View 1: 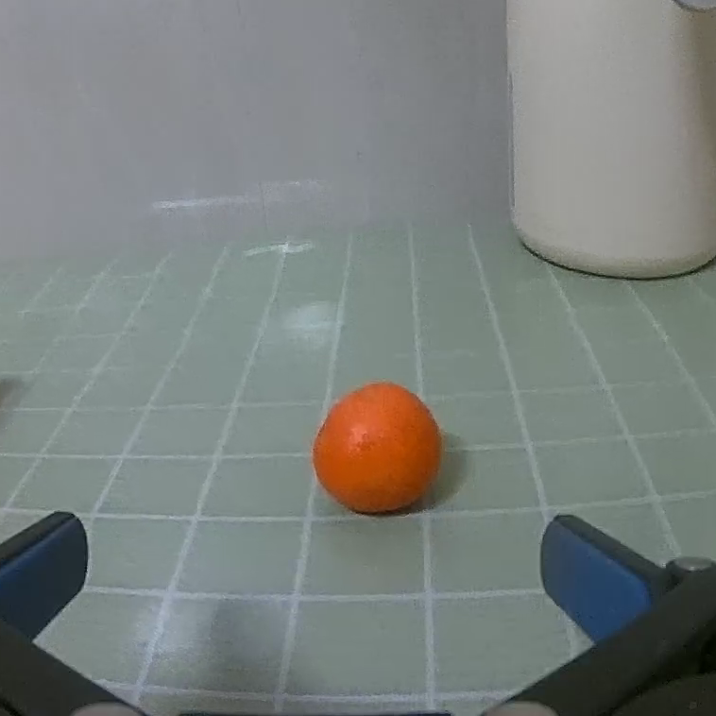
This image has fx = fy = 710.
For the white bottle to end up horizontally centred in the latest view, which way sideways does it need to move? Left.
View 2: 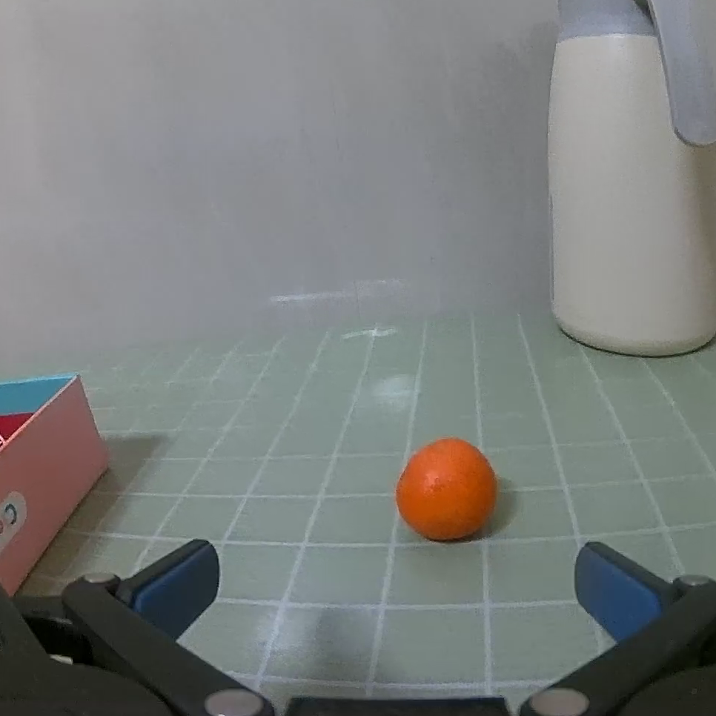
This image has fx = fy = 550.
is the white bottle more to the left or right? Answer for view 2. Right.
